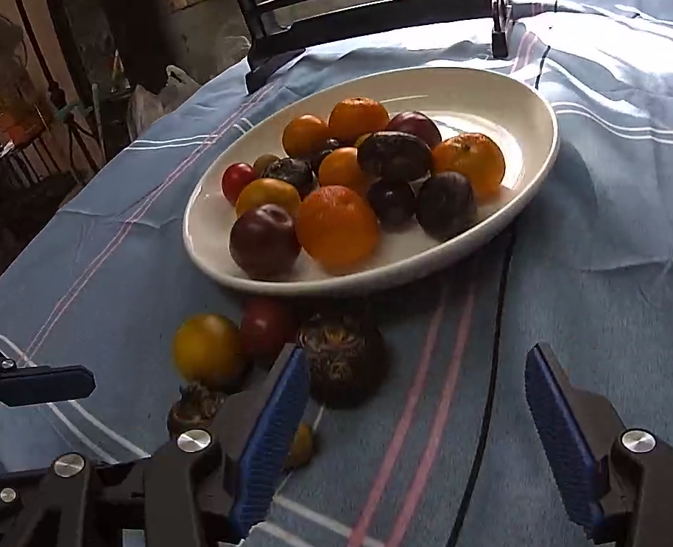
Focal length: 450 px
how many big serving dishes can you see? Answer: there's just one big serving dish.
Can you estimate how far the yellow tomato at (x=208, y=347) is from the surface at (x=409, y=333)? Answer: 96 millimeters.
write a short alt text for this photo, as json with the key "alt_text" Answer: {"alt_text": "a gripper reaching over a table where colourful round fruits sit in a pale oval dish and beside it"}
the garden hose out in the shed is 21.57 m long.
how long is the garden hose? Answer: the garden hose is 21.57 m long.
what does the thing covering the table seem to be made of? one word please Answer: fabric
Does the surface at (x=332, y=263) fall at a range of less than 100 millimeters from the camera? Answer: No.
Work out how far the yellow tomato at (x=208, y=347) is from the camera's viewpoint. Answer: 208 millimeters.
